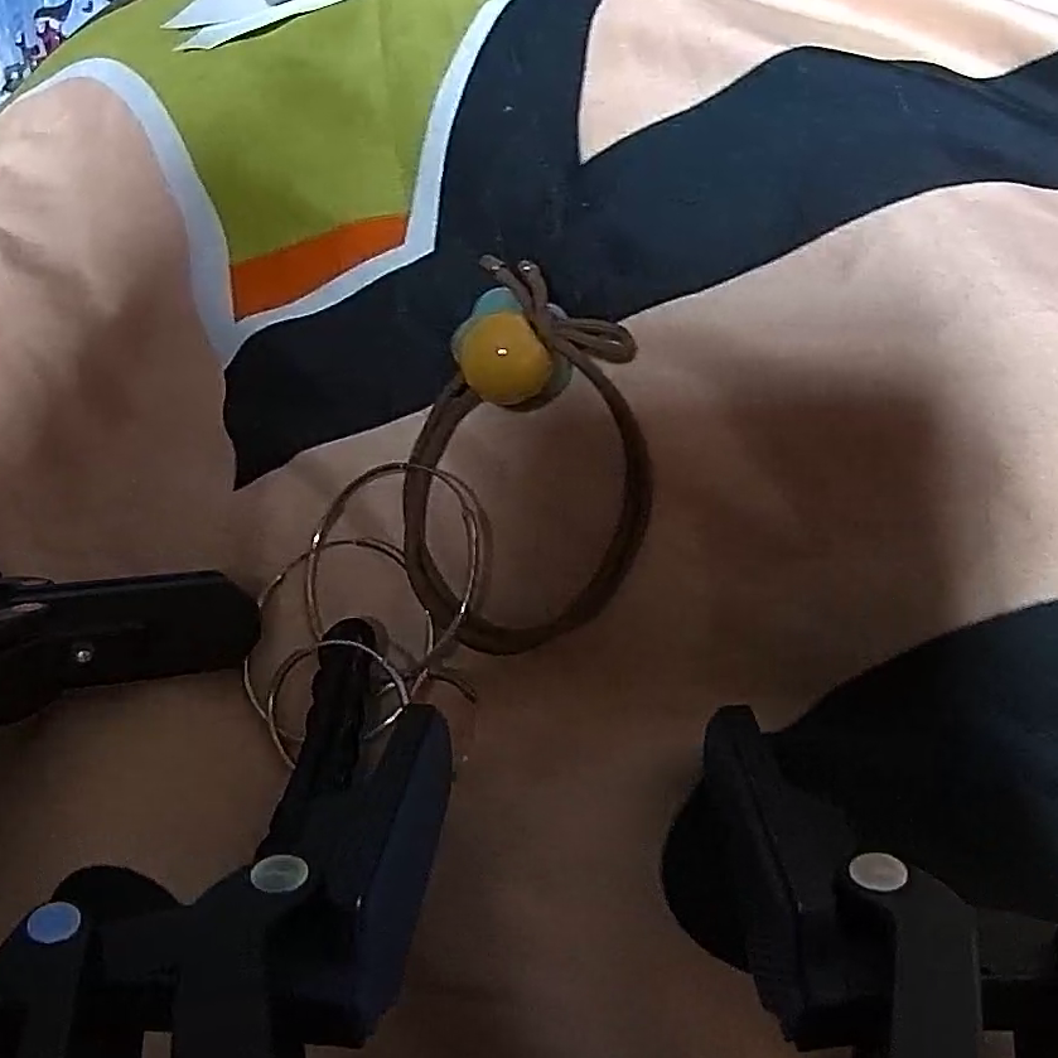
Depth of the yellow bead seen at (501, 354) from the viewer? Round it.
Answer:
14 cm
